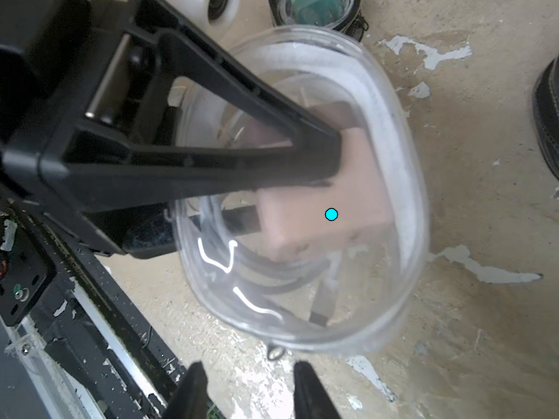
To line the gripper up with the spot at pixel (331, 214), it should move 0.026 meters right and 0.039 meters up.
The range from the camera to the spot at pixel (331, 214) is 0.100 meters.
